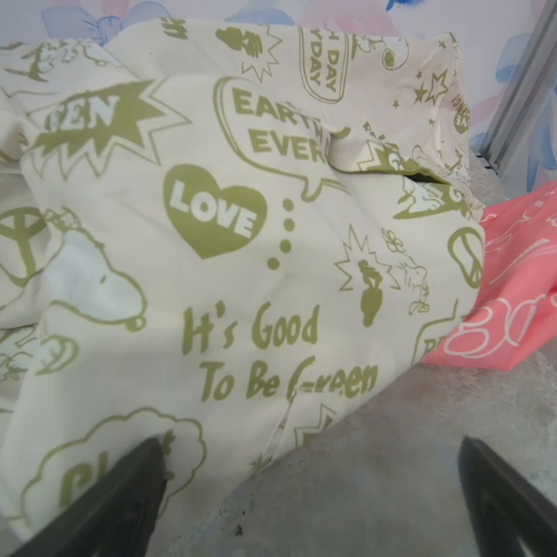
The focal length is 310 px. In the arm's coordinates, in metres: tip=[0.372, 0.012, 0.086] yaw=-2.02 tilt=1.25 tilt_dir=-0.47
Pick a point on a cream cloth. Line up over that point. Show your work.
Cream cloth: pixel (204, 242)
Going straight down, the gripper lands at: (295, 511)
Offset right in the image ≈ -0.033 m
Offset up in the image ≈ 0.039 m
Image right, in the arm's axes = (cos(yaw), sin(yaw)) = (cos(-2.02), sin(-2.02)) = (-0.434, -0.901)
Image up, in the arm's axes = (-sin(yaw), cos(yaw)) = (0.901, -0.434)
Move = offset right × image right + offset up × image up = -0.033 × (-0.434, -0.901) + 0.039 × (0.901, -0.434) = (0.049, 0.013) m
Goal = tip + move = (0.372, 0.012) + (0.049, 0.013) = (0.421, 0.025) m
Length of the move = √(0.049² + 0.013²) = 0.051 m
Lined up already (within 0.02 m)? 0.051 ≥ 0.02, so no
